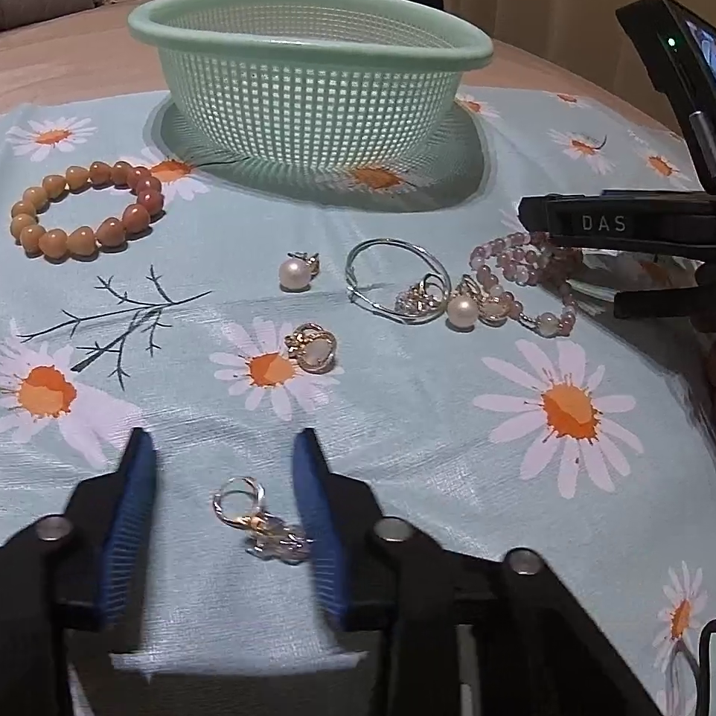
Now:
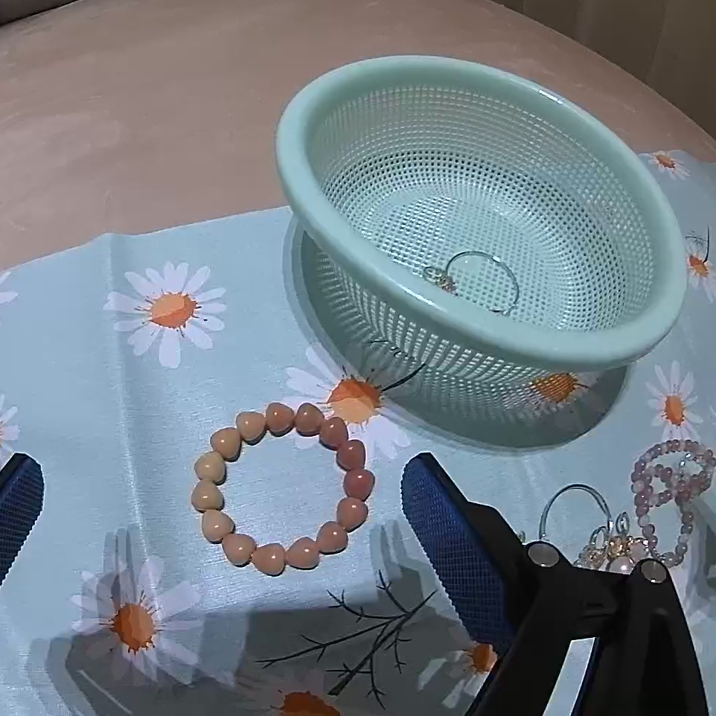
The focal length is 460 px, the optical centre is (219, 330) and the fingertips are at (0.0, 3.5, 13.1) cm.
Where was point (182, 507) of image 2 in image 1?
[4, 226]
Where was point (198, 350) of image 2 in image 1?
[61, 153]
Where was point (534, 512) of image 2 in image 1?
[340, 250]
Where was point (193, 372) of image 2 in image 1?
[52, 162]
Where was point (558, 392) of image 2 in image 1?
[377, 181]
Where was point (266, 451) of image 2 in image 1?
[84, 194]
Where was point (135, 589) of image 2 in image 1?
out of view
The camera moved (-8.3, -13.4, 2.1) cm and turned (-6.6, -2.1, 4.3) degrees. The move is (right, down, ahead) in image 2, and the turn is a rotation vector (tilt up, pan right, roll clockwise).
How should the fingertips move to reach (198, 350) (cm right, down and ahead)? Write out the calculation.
Same point in image 1: (61, 153)
Lens distortion: too large to triangulate
Depth ≈ 21.2 cm
Right of the camera = (x - centre x) * depth / focal length = (198 - 219) * 21.2 / 460 = -1.0 cm
Down from the camera = (y - centre y) * depth / focal length = (350 - 330) * 21.2 / 460 = 0.9 cm
Offset = (right, down, depth) - fingertips = (-1.0, 0.9, 21.2) - (0.0, 3.5, 13.1) = (-1.0, -2.6, 8.1) cm
Between the fingers? no
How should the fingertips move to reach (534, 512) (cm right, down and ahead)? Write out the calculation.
Same point in image 1: (340, 250)
Lens distortion: too large to triangulate
Depth ≈ 15.0 cm
Right of the camera ≈ 13.4 cm
Down from the camera ≈ 7.8 cm
Offset = (right, down, depth) - fingertips = (13.4, 7.8, 15.0) - (0.0, 3.5, 13.1) = (13.4, 4.3, 1.9) cm
Between the fingers? no
